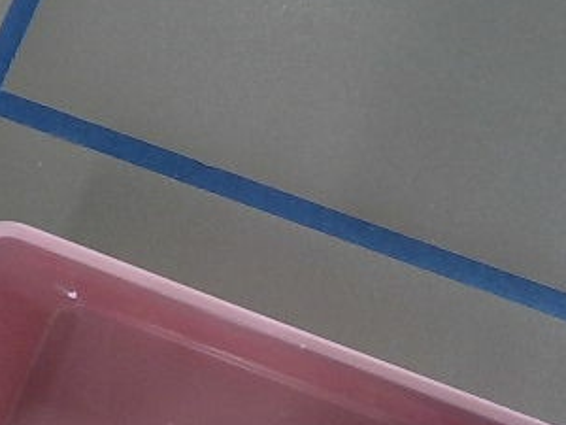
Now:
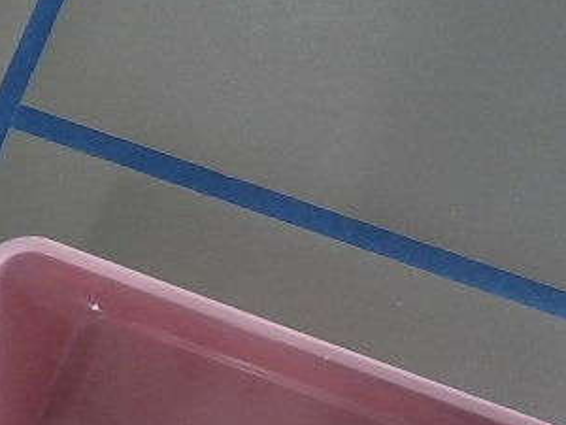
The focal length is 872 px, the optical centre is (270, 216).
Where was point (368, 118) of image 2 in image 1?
[350, 108]
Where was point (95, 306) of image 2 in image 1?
[71, 293]
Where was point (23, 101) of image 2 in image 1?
[4, 86]
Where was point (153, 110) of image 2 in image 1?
[134, 97]
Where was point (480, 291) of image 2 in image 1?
[458, 283]
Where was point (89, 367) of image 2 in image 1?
[66, 354]
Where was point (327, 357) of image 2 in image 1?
[302, 346]
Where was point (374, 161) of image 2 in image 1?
[355, 152]
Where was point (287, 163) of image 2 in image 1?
[268, 153]
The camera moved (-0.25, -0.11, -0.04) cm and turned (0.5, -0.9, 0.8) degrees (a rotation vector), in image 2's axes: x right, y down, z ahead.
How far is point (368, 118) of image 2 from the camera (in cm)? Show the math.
In image 1: (350, 108)
Lens distortion: small
Corrected for the turn = (350, 108) rotated by (-0.5, 0.9, -0.8) degrees = (362, 114)
Parallax in x = 362 - 368 = -6 px, too small to triangulate
Estimated depth ≈ 35.1 cm
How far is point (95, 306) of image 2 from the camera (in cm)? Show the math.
In image 1: (71, 293)
Lens distortion: small
Corrected for the turn = (71, 293) rotated by (-0.5, 0.9, -0.8) degrees = (86, 303)
Parallax in x = 86 - 95 = -9 px, too small to triangulate
Estimated depth ≈ 32.1 cm
